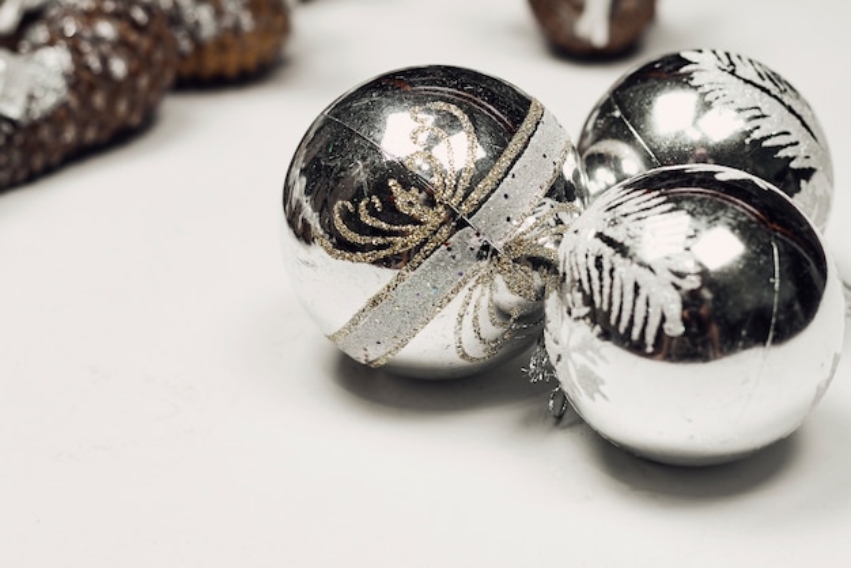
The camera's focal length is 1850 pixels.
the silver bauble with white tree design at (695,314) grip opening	5.7 cm.
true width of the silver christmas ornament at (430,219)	6.2 cm.
